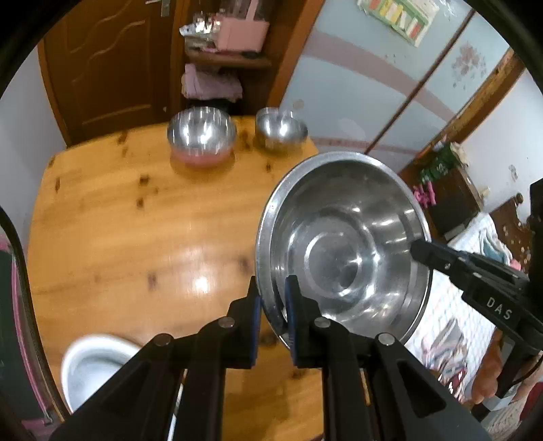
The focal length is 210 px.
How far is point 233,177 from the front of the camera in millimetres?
367

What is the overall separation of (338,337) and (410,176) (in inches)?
94.52

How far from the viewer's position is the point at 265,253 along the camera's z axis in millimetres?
107

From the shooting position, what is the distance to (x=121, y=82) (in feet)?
2.509

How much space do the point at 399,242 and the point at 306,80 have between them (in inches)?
29.35

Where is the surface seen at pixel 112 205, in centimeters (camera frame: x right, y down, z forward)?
(-26.9, -4.2, 28.1)

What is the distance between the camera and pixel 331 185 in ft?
0.492

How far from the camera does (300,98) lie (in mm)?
714

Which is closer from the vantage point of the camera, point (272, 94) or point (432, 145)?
point (272, 94)

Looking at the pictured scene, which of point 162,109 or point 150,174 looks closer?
point 150,174

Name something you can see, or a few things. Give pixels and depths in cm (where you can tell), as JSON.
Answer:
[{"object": "white plate", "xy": [92, 363]}, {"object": "wooden table", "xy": [135, 219], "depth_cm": 28.5}, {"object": "large steel basin", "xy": [343, 247], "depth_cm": 17.1}]

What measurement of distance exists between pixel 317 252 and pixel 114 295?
0.282 metres

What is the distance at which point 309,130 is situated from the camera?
921 millimetres

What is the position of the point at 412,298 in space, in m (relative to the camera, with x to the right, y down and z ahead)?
(0.121, 0.058, 0.139)

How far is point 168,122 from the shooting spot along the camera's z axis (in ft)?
3.985

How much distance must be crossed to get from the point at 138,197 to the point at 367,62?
36.23 inches

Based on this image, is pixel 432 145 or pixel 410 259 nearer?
pixel 410 259

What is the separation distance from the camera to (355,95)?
0.750m
